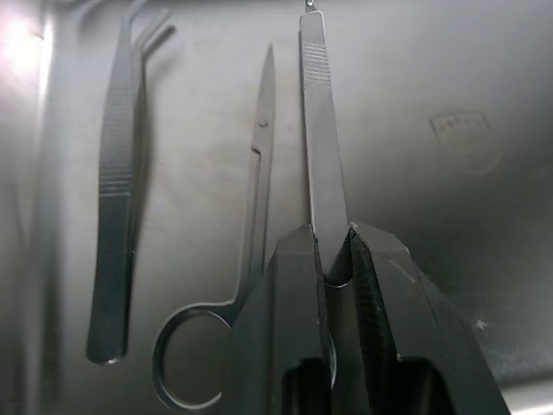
the scalpel handle at [321, 125] z distance from camera - 4.8 inches
closer: the spot at pixel [193, 30] or the spot at pixel [161, 223] - The spot at pixel [161, 223]
the spot at pixel [94, 91]-the spot at pixel [40, 274] closer to camera - The spot at pixel [40, 274]
camera depth of the spot at pixel [449, 158] - 5.1 inches
